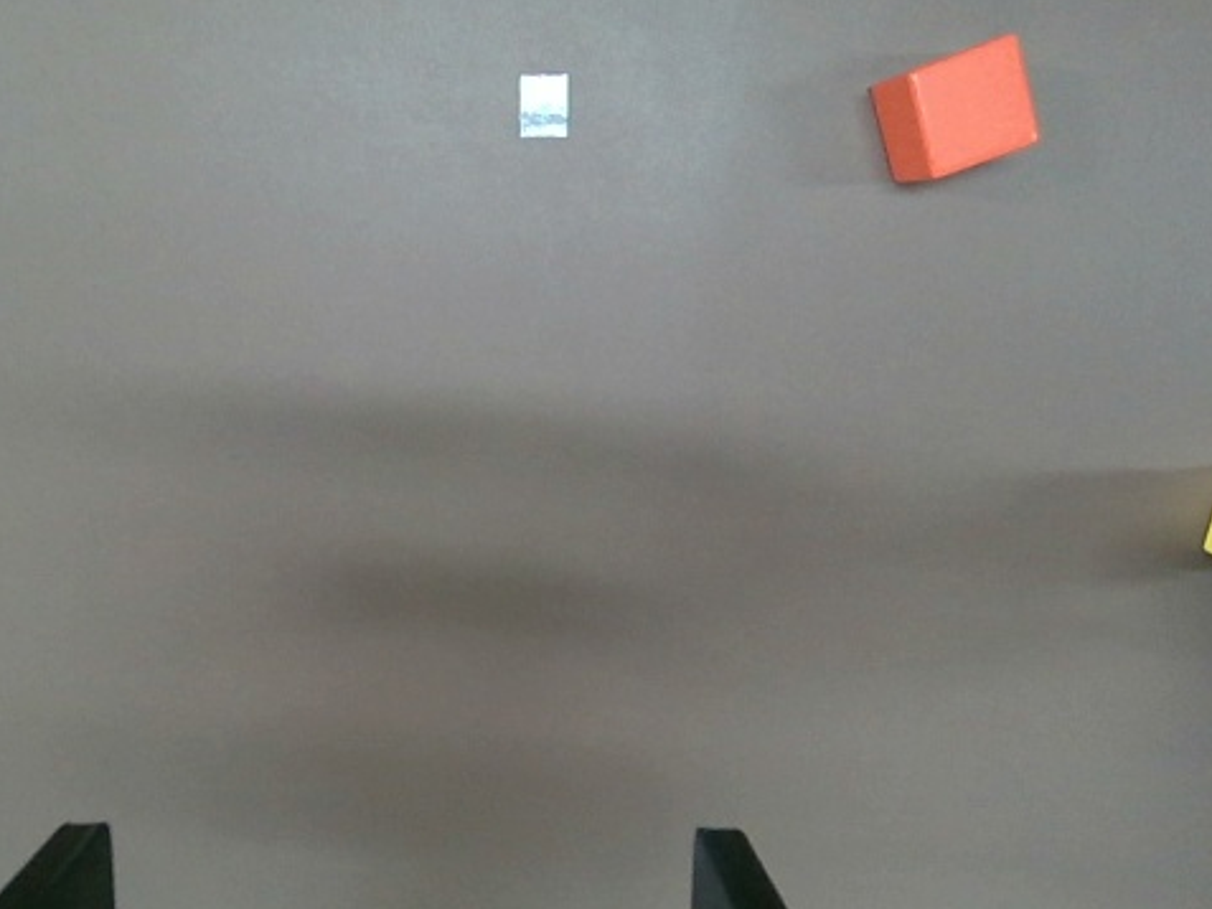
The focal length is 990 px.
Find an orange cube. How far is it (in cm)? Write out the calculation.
Location: (954, 112)
Opposite edges: (940, 62), (975, 166)
Apparent span = sqrt((975 - 940)^2 + (166 - 62)^2) = 110 px
Real span ≈ 4.8 cm
Depth = focal length * real span / apparent span = 990 * 4.8 / 110 = 43.2 cm
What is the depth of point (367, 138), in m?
0.490
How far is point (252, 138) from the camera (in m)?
0.492
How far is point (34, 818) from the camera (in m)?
0.610
